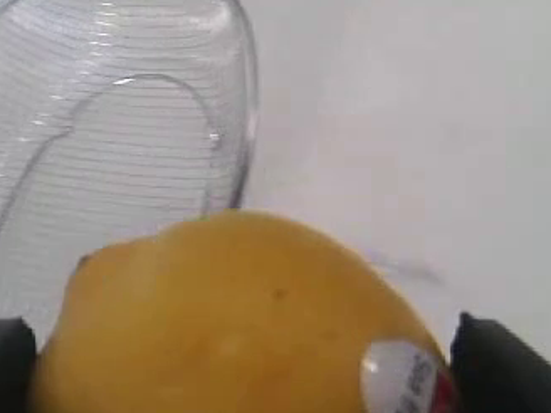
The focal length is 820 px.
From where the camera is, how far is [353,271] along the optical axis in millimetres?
115

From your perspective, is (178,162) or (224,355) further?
(178,162)

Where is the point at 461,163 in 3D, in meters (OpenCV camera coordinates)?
(0.085, -0.020, 0.387)

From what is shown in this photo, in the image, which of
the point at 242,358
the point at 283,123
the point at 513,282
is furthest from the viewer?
the point at 283,123

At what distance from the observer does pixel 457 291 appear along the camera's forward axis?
1.187 feet

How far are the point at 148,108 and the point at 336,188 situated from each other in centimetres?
11.9

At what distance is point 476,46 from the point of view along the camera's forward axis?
0.411 meters

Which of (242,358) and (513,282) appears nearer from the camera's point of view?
(242,358)

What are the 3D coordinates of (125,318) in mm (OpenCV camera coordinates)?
(-19, 14, 106)

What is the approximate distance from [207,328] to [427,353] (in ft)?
0.096

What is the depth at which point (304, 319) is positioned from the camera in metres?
0.104

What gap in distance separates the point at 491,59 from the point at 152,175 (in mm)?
180

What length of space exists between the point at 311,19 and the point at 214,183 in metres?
0.113

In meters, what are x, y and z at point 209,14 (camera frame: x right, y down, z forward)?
(-0.034, -0.098, 0.413)

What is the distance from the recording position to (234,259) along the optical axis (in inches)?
4.37

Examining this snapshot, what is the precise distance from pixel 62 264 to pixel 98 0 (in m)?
0.143

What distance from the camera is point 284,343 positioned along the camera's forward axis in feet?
0.332

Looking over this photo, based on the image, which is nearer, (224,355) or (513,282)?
(224,355)

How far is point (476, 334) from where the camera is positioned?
112 millimetres

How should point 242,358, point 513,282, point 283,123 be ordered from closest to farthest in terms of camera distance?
point 242,358, point 513,282, point 283,123

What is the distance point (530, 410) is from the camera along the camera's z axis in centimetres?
9.3

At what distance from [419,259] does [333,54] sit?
127mm

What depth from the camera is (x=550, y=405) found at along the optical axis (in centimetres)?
9.3
